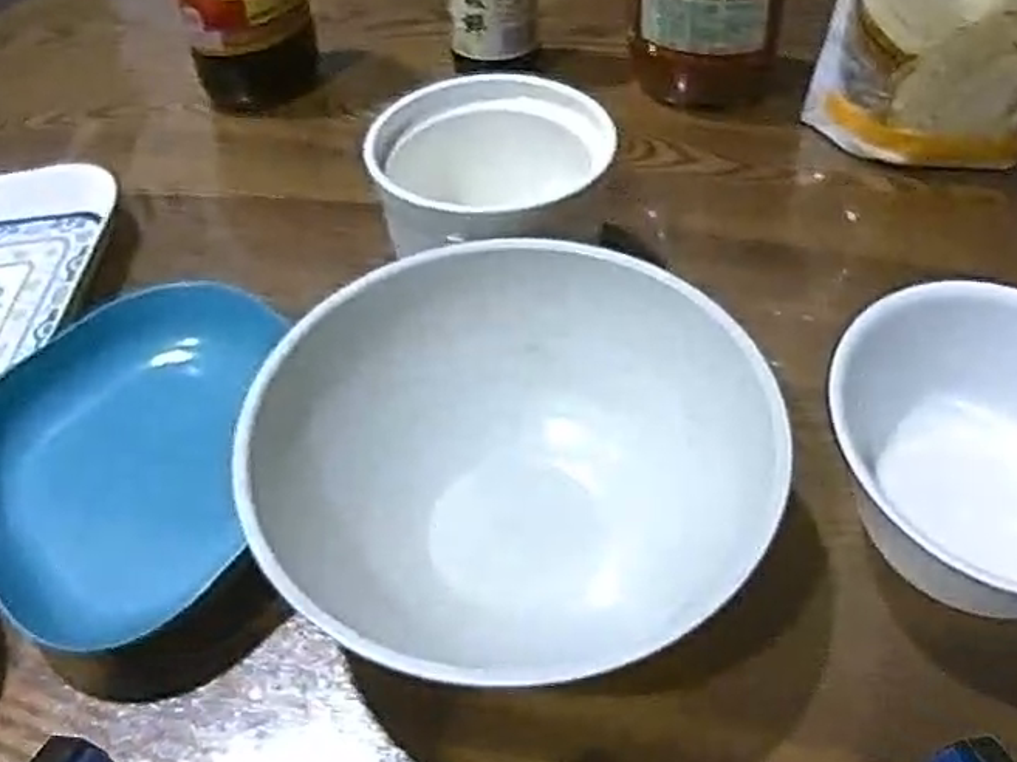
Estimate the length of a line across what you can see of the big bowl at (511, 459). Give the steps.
Real size ~ 14.0 cm
Edges: (234, 462), (790, 462)
Size in pixels = 790 - 234 = 556 px
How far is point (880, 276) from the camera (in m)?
0.35
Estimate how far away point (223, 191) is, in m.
0.40
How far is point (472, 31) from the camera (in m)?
0.42
